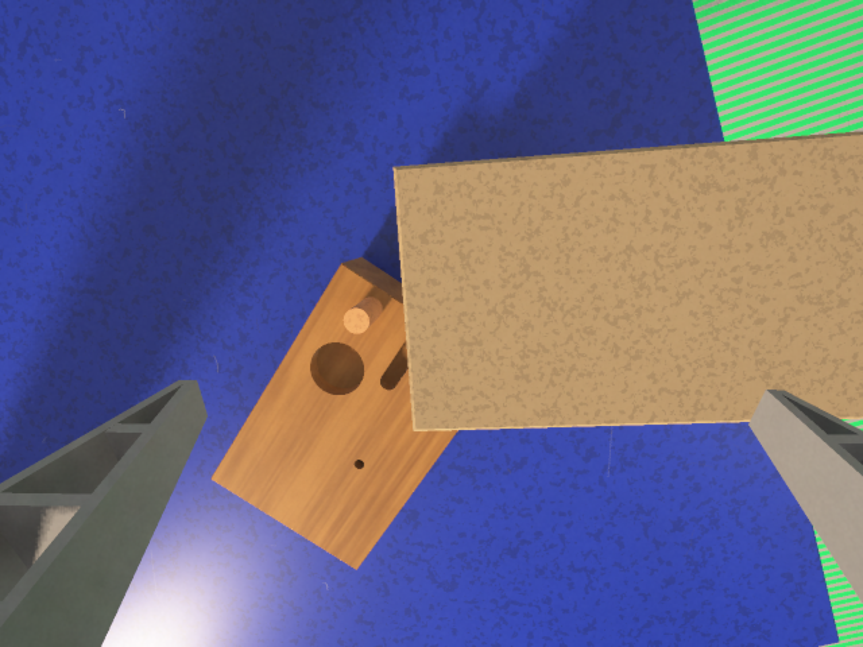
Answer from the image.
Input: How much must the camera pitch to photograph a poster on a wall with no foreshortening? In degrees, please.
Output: 78
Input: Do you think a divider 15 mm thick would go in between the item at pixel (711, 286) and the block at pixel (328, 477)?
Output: no
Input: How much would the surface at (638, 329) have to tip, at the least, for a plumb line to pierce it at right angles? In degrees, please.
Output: 0
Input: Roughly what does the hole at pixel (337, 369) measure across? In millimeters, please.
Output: 31
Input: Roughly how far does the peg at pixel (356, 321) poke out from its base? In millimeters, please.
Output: 35
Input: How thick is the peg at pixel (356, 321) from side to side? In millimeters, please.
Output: 12
